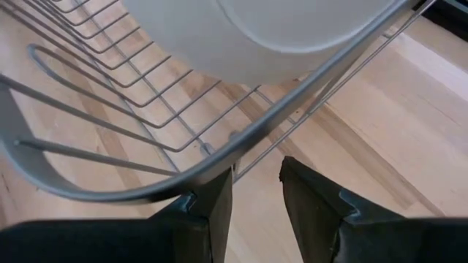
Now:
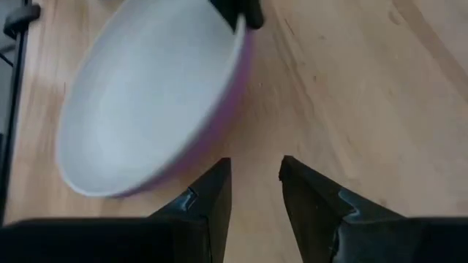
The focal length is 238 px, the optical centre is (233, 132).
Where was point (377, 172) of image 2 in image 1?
out of view
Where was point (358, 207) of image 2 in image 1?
on the gripper
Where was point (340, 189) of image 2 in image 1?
on the gripper
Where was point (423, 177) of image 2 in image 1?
out of view
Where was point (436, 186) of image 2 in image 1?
out of view
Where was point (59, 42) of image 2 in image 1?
out of view
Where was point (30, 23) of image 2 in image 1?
out of view
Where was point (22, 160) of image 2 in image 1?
out of view
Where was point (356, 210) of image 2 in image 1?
on the gripper
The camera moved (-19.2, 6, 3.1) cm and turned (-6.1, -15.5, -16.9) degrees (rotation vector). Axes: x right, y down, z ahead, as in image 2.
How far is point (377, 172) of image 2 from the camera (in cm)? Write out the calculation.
In image 1: out of view, so can't triangulate
Depth by eye ≈ 16.3 cm
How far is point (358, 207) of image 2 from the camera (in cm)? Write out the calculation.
In image 1: it moves with the camera, so can't triangulate
Depth by eye ≈ 6.2 cm
